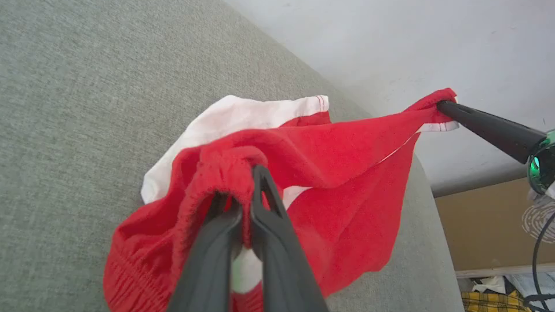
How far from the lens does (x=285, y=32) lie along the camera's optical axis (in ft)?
1.575

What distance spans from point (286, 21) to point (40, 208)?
43.8cm

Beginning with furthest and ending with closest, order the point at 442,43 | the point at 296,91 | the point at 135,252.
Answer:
1. the point at 442,43
2. the point at 296,91
3. the point at 135,252

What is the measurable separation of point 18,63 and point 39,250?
9.3 cm

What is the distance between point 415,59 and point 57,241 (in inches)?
22.92

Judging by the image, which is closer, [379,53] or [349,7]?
[349,7]

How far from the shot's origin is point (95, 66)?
0.157m

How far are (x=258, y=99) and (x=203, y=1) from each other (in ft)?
0.385

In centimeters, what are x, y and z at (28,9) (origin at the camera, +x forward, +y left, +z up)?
(14.0, 13.9, 8.2)

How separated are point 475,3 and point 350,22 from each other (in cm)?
18.5

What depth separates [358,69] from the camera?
557 millimetres

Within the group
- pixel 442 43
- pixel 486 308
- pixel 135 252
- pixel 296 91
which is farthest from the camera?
pixel 486 308

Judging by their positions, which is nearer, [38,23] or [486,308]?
[38,23]

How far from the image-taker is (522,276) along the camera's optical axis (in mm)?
1186

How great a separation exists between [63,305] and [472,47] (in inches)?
24.99

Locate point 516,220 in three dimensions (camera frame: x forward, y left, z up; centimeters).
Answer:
(85.4, -67.5, -18.3)

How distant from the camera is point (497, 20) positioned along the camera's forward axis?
45.4 centimetres

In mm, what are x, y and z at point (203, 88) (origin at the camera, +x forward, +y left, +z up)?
(215, 57, 52)

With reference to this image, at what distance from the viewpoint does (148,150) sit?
16.4 cm

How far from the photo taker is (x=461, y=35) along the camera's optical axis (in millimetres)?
481

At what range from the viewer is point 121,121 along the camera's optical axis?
6.23 inches

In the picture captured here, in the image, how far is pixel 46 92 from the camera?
134 mm
